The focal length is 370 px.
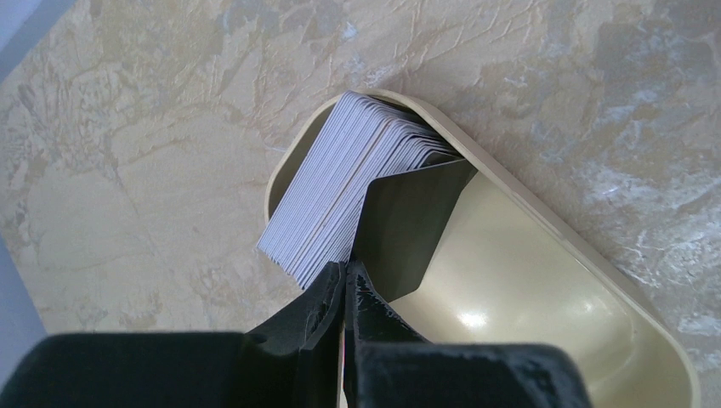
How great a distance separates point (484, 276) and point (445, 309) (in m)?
0.030

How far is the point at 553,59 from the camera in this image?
0.508 ft

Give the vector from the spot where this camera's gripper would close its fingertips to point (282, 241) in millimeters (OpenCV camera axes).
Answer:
(-29, -10, 13)

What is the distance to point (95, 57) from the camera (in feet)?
0.869

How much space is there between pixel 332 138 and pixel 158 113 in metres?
0.176

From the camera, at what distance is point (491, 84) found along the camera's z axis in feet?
0.547

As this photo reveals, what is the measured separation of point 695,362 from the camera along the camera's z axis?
0.525ft

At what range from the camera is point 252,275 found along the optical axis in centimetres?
25.3

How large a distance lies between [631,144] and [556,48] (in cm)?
5.1

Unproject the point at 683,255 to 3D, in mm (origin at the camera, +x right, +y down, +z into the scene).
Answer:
(134, 20, 153)

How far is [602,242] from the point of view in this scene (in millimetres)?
164

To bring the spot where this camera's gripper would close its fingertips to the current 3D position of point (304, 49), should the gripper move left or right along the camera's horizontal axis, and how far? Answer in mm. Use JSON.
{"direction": "left", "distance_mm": 26}

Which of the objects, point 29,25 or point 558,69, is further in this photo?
point 29,25

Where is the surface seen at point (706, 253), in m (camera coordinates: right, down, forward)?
(0.141, 0.019, 0.149)

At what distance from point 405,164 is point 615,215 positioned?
0.329 feet

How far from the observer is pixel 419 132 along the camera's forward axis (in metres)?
0.140

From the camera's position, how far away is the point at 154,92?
25.0 centimetres

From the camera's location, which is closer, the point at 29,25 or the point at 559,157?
the point at 559,157

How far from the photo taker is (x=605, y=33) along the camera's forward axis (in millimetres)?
146

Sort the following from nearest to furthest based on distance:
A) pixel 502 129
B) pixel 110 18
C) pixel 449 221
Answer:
1. pixel 502 129
2. pixel 449 221
3. pixel 110 18

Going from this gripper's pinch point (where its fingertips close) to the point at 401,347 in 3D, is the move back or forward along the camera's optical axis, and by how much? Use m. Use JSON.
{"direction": "back", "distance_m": 0.116}

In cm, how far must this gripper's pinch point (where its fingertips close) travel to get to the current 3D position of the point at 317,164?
4.4

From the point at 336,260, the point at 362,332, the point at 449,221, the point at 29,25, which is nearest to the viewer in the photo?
the point at 362,332

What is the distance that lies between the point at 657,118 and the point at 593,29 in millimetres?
44

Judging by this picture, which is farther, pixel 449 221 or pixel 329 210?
pixel 449 221

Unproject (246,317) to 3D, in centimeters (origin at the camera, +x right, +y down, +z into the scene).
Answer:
(-8.7, 8.0, 26.5)

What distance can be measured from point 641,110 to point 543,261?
76 millimetres
